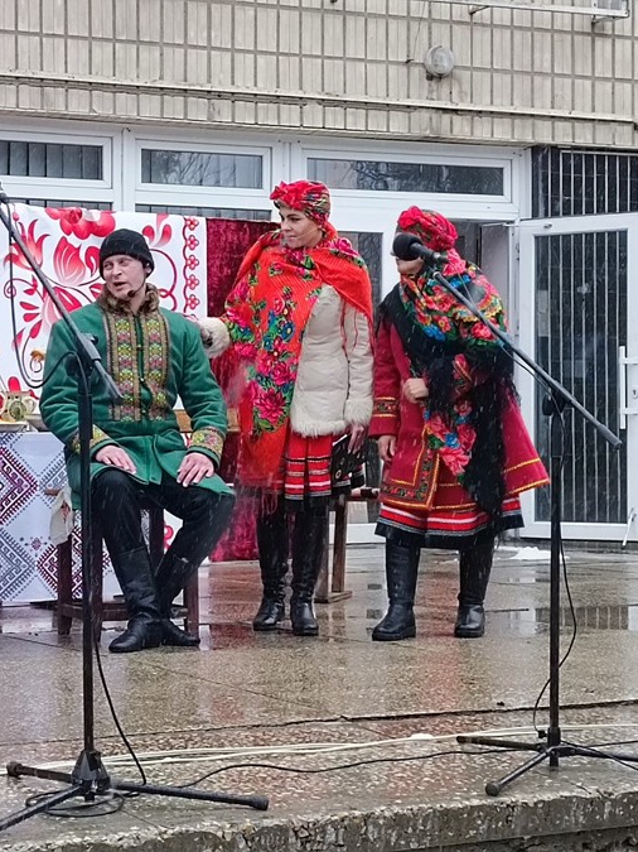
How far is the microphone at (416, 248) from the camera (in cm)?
571.1
